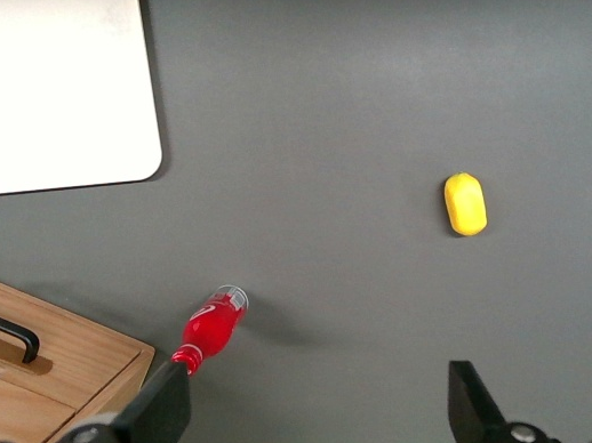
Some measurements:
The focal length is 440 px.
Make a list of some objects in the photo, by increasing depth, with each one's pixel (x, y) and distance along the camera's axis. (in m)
- red soda bottle: [212, 327], 0.504 m
- yellow block: [465, 204], 0.563 m

